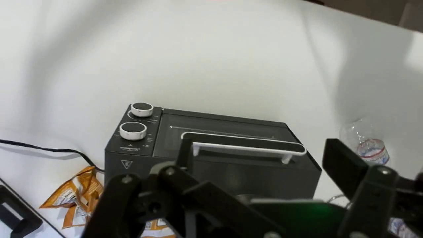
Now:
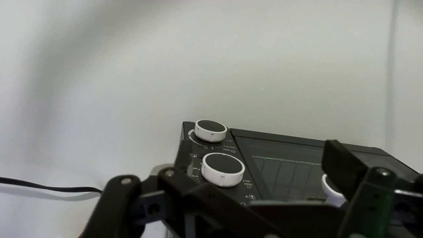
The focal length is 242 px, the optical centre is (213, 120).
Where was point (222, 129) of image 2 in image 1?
[149, 108]
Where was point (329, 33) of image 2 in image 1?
[235, 38]
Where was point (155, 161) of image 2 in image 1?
hidden
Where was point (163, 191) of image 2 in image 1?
on the gripper
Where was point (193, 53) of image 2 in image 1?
[135, 56]
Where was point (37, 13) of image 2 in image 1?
[27, 32]
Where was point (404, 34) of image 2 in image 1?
[297, 36]
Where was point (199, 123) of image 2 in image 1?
[134, 104]
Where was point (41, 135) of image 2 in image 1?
[36, 113]
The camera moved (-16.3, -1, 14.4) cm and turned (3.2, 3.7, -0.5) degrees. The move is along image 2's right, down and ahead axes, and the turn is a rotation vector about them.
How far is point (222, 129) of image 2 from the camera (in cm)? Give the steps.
Match in image 1: (149, 108)
Lens distortion: small
Corrected for the turn = (149, 108) rotated by (-3.2, -3.7, 0.5) degrees = (132, 121)
Shift in x = 132 - 222 = -90 px
Pixels from centre = 132 - 213 = -81 px
Depth = (focal length · move right - pixels from centre · move ahead) / shift = (242 · (-16.3) - (-81) · 14.4) / (-90) = (-3944.6 - (-1166.4)) / (-90) = -2778.2 / (-90) = 30.9 cm
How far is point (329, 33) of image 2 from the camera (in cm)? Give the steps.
Match in image 1: (235, 38)
Lens distortion: small
Corrected for the turn = (235, 38) rotated by (-3.2, -3.7, 0.5) degrees = (220, 53)
Shift in x = 220 - 329 = -109 px
Pixels from centre = 220 - 213 = 7 px
Depth = (focal length · move right - pixels from centre · move ahead) / shift = (242 · (-16.3) - 7 · 14.4) / (-109) = (-3944.6 - 100.8) / (-109) = -4045.4 / (-109) = 37.1 cm
